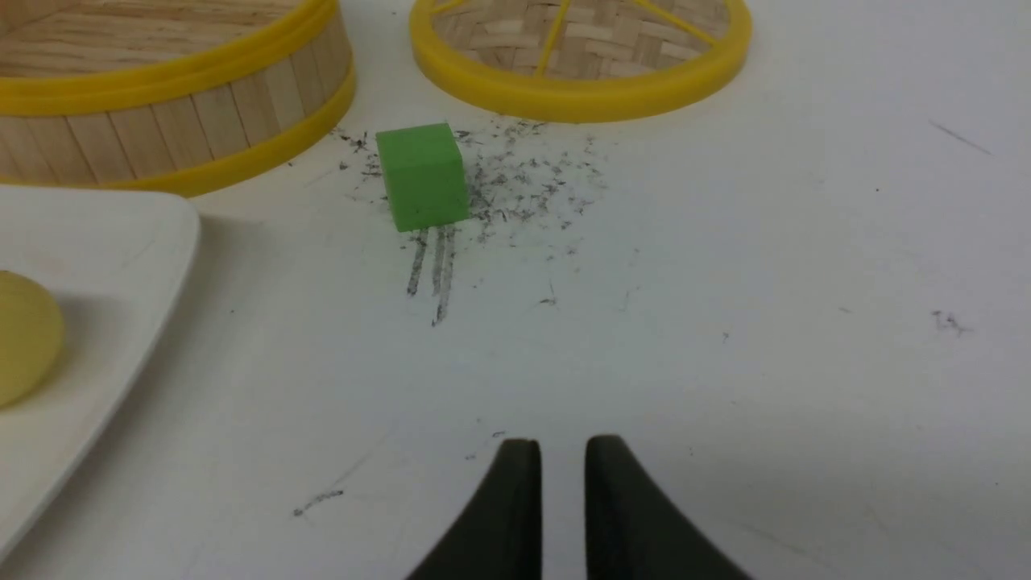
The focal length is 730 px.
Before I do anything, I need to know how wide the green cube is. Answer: Maybe 0.03 meters.
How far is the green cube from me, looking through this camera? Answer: I'd estimate 0.32 meters.
